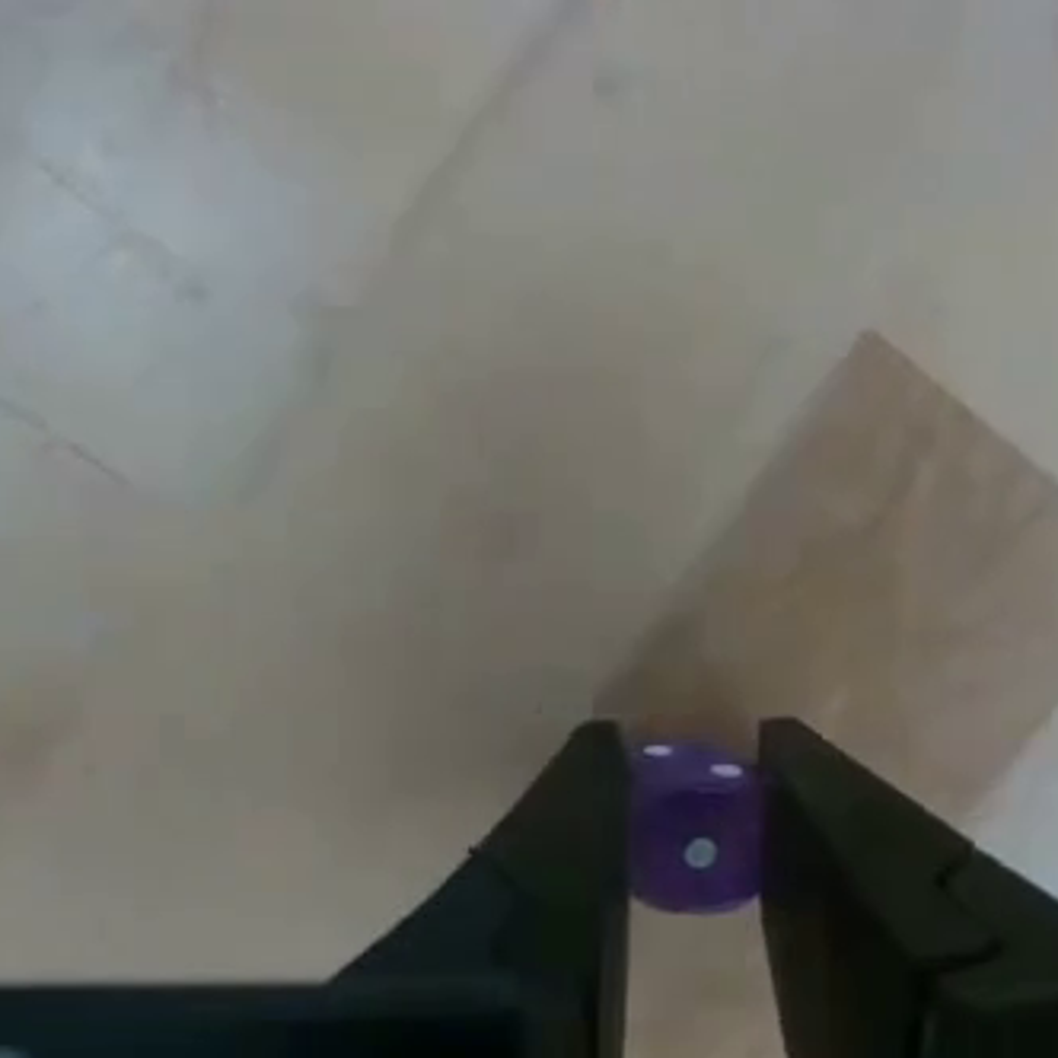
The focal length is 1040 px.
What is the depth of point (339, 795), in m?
0.107
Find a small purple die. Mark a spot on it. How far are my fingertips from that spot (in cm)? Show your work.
Where the fingertips would meet: pixel (695, 765), depth ≈ 11.0 cm
Small purple die: pixel (686, 836), depth ≈ 10.1 cm
Ahead = object depth - fingertip depth = 10.1 - 11.0 = -0.9 cm
Right of the fingertips ≈ -0.2 cm
Down from the fingertips ≈ 0.6 cm
Straight-line distance = √(ahead² + right² + down²) = √((-0.9)² + (-0.2)² + 0.6²) = 1.1 cm
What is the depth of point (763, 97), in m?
0.101
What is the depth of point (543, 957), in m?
0.061
